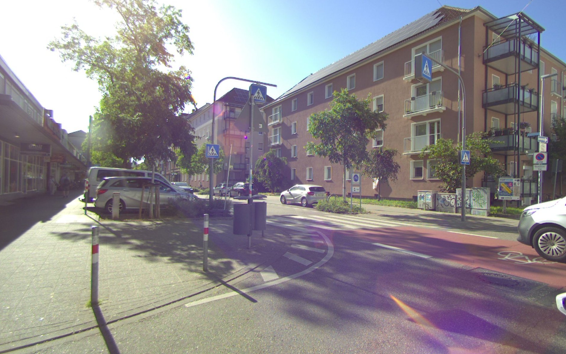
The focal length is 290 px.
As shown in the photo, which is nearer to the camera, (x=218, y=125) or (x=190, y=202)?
(x=190, y=202)

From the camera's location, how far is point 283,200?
2123 centimetres

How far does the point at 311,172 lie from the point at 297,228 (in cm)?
2449

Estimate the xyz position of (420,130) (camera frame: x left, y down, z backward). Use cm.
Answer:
(-1062, -344, -2261)

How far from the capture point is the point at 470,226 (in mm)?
10908

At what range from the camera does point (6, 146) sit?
16.9 m

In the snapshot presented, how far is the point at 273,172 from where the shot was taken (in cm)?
3502

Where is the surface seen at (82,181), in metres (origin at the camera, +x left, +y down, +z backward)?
(7.74, 0.15, -11.42)

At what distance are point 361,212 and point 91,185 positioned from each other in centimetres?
1303

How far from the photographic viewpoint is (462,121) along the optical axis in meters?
19.2

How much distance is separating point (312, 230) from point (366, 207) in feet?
32.7

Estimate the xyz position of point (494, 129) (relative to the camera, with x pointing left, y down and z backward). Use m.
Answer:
(-13.39, -2.90, -18.47)

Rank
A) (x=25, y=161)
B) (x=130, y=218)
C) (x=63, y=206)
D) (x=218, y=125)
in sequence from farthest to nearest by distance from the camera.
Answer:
1. (x=218, y=125)
2. (x=25, y=161)
3. (x=63, y=206)
4. (x=130, y=218)

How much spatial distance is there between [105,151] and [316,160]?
79.0ft

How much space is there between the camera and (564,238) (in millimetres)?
5649

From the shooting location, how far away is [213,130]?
5211 centimetres

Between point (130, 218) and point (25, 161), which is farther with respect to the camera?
point (25, 161)

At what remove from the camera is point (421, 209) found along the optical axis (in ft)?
53.4

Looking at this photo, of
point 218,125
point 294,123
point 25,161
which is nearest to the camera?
point 25,161

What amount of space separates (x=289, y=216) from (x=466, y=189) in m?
10.0

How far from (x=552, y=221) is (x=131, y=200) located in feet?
44.4

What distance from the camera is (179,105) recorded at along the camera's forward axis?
455 inches

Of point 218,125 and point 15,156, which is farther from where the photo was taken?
point 218,125
